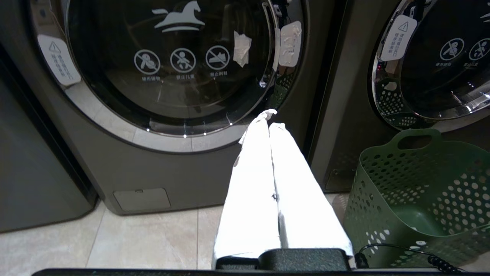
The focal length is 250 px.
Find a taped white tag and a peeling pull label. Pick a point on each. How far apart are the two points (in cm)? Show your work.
Taped white tag: pixel (53, 47), depth ~ 46.5 cm
Peeling pull label: pixel (291, 31), depth ~ 54.1 cm
Gap in the image plane ~ 46.3 cm
Depth gap = 54.1 - 46.5 = 7.6 cm
Distance = sqrt(gap in the image plane**2 + depth gap**2) = sqrt(46.3**2 + 7.6**2) = 46.9 cm
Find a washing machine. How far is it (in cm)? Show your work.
Pixel: (154, 74)
Opposite edges: (43, 107), (310, 107)
Size in pixels = 310 - 43 = 267 px
Physical size ~ 65.3 cm
Depth = focal length * physical size / size in pixels = 250 * 65.3 / 267 = 61.1 cm
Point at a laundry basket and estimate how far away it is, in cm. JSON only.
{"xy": [419, 204], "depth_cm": 88.2}
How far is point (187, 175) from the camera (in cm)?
76.7
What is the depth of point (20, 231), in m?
0.827
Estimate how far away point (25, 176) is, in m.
0.696
